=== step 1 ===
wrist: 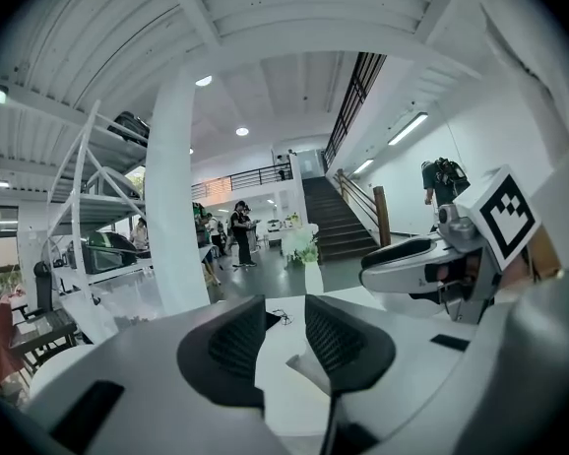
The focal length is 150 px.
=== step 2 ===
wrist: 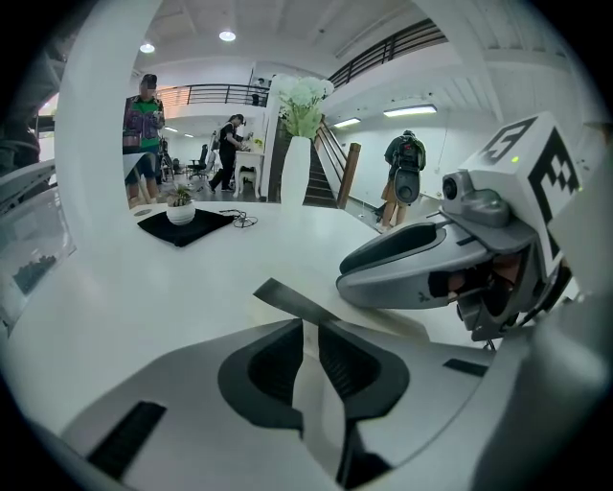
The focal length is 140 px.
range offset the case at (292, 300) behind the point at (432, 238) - 0.05m
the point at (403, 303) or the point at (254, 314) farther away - the point at (254, 314)
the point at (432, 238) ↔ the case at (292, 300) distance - 0.15m
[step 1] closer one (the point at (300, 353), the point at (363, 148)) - the point at (300, 353)
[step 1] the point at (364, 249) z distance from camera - 2.65m
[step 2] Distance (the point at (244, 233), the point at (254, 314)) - 0.18m
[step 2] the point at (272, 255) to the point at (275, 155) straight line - 2.22m
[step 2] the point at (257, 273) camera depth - 0.18m
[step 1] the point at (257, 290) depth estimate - 2.07m
